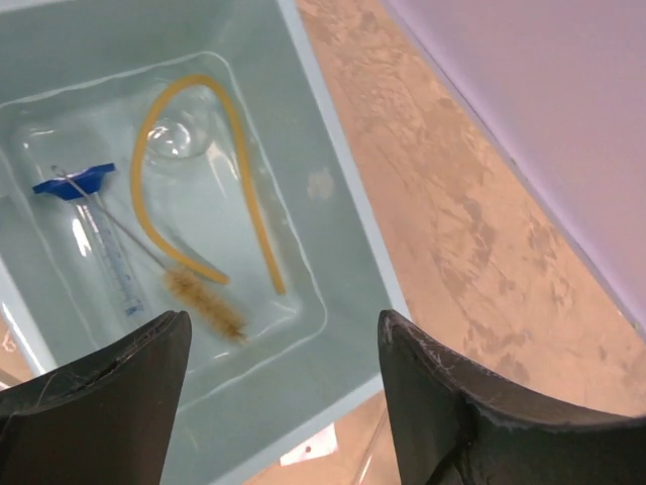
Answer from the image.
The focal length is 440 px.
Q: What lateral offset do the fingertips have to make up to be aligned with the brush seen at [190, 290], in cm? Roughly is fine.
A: left: 9 cm
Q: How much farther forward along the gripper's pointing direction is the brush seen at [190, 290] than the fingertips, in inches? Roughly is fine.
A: 6 in
